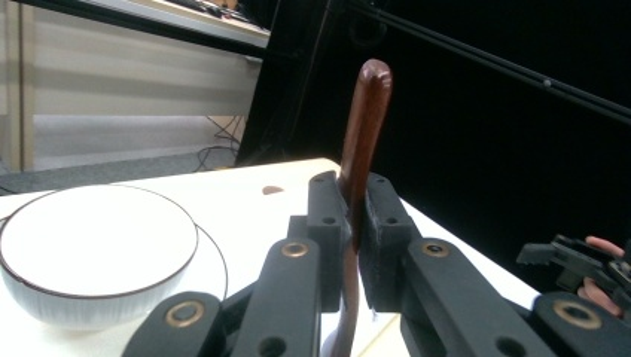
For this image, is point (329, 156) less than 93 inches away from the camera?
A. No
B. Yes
B. Yes
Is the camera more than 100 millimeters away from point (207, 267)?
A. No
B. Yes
B. Yes
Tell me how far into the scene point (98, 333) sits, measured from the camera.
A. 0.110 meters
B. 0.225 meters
B. 0.225 meters
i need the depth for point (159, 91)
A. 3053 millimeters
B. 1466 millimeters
B. 1466 millimeters
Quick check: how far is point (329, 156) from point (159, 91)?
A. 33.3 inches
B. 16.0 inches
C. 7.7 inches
A. 33.3 inches
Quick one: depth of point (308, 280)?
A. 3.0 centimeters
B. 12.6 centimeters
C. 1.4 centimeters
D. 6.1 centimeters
D. 6.1 centimeters
